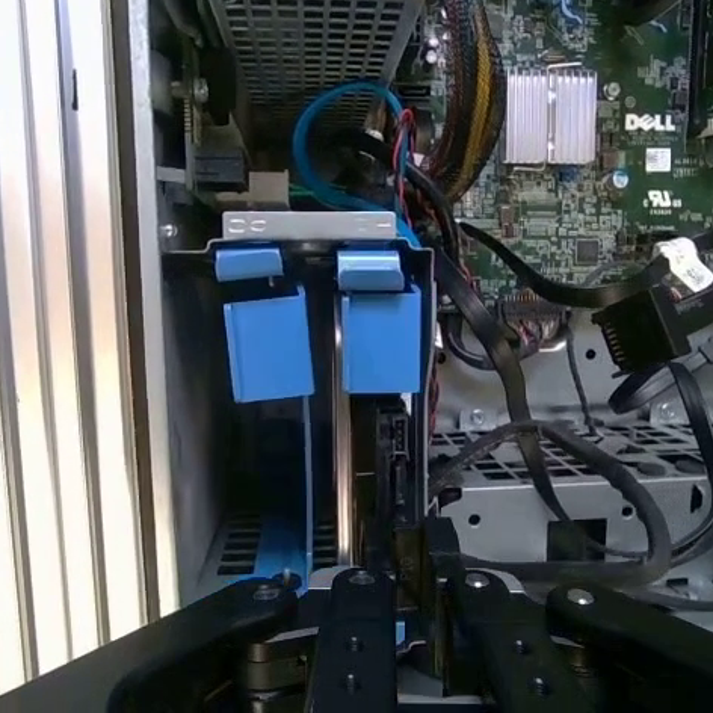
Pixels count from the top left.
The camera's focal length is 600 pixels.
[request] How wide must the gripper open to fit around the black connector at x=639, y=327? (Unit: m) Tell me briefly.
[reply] Width-wise, the black connector at x=639, y=327 comes in at 0.014 m.
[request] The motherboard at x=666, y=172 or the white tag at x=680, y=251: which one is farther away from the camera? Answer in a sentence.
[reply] Of the motherboard at x=666, y=172 and the white tag at x=680, y=251, the one with the larger depth is the motherboard.
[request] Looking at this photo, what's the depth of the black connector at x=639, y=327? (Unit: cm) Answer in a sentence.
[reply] Along the camera's viewing axis, the black connector at x=639, y=327 is 11.5 cm out.
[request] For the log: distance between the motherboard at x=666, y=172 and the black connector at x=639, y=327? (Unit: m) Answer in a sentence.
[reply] The estimated distance from the black connector at x=639, y=327 to the motherboard at x=666, y=172 is 0.225 m.
